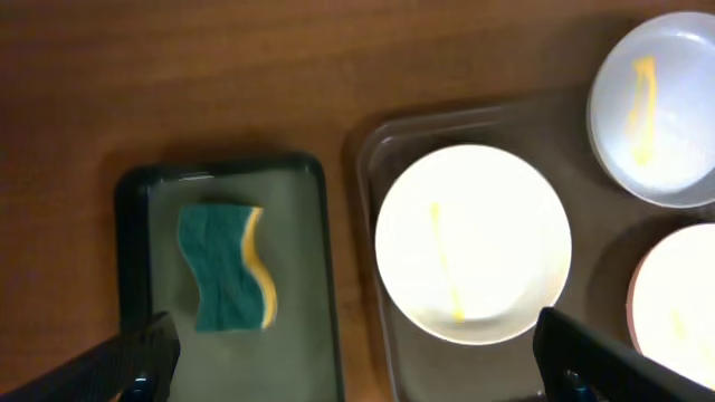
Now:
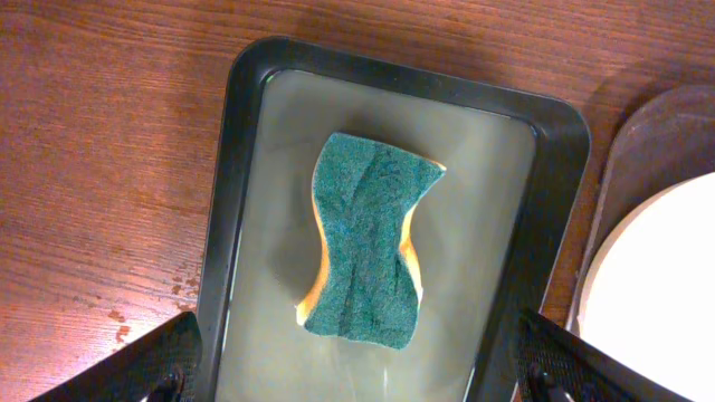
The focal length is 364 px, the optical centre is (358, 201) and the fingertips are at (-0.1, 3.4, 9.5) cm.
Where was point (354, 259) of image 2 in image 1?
[217, 279]
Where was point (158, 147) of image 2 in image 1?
[91, 250]
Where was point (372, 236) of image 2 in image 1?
[221, 261]
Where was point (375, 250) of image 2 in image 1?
[223, 269]
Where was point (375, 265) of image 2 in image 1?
[227, 278]
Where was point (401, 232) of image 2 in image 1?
[241, 255]
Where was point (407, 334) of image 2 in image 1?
[259, 317]
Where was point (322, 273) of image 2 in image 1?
[199, 293]
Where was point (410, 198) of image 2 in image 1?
[237, 233]
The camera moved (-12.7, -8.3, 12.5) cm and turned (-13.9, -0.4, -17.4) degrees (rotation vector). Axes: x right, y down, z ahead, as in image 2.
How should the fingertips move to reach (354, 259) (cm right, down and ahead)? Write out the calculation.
In image 1: (217, 279)
Lens distortion: small
Corrected for the turn = (217, 279) rotated by (13.9, 0.4, 17.4) degrees = (218, 146)
Disparity in x = 218 - 354 = -136 px
Pixels from centre = 218 - 358 = -140 px
Depth = (focal length * move right - pixels from centre * move ahead) / disparity = (364 * (-12.7) - (-140) * 12.5) / (-136) = (-4622.8 - (-1750)) / (-136) = -2872.8 / (-136) = 21.1 cm
Right of the camera = (x - centre x) * depth / focal length = (354 - 358) * 21.1 / 364 = -0.2 cm
Down from the camera = (y - centre y) * depth / focal length = (259 - 201) * 21.1 / 364 = 3.4 cm
From the fingertips = (right, down, depth) - fingertips = (-0.2, 3.4, 21.1) - (-0.1, 3.4, 9.5) = (-0.1, 0.0, 11.6) cm
Between the fingers? no
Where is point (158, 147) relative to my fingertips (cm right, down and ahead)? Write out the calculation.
In image 1: (91, 250)
Lens distortion: small
Corrected for the turn = (91, 250) rotated by (13.9, 0.4, 17.4) degrees = (100, 79)
Disparity in y = 79 - 147 = -68 px
Pixels from centre = 79 - 201 = -122 px
Depth = (focal length * move down - pixels from centre * move ahead) / disparity = (364 * (-8.3) - (-122) * 12.5) / (-68) = (-3021.2 - (-1525)) / (-68) = -1496.2 / (-68) = 22.0 cm
Right of the camera ≈ -12.2 cm
Down from the camera ≈ -3.3 cm
From the fingertips = (right, down, depth) - fingertips = (-12.2, -3.3, 22.0) - (-0.1, 3.4, 9.5) = (-12.1, -6.7, 12.5) cm
Between the fingers? no
